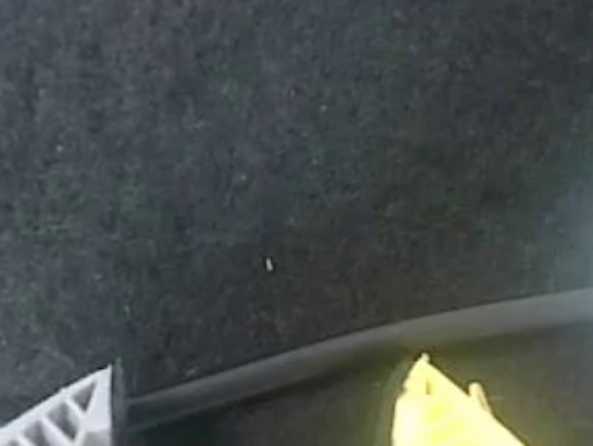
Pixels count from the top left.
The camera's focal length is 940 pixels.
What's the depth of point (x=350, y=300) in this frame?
13.5 centimeters.
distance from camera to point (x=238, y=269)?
13.4 centimeters.
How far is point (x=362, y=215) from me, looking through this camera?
13.6 centimeters.
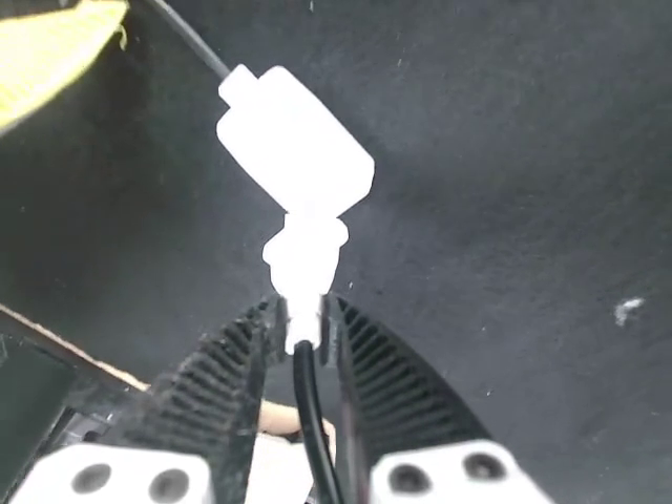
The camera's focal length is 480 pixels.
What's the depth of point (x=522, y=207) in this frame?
17.5 centimeters.
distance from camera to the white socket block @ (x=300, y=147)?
14.5 centimeters.
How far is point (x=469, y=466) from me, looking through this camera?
7.7 centimeters.
